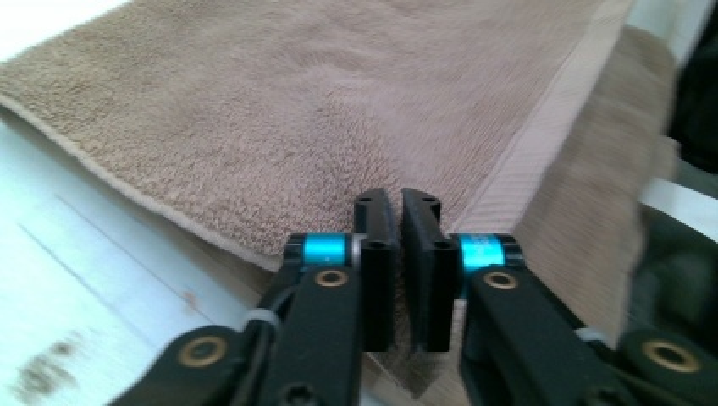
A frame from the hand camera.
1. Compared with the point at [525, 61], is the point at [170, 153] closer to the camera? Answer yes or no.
yes
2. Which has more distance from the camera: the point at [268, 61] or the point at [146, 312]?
the point at [268, 61]
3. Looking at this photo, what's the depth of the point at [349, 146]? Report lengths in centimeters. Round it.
roughly 18 cm
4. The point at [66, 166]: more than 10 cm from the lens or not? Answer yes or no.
yes
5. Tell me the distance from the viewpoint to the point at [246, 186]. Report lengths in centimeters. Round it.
roughly 16 cm
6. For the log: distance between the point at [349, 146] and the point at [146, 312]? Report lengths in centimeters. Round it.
roughly 12 cm
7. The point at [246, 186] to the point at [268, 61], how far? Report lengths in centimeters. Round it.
roughly 9 cm
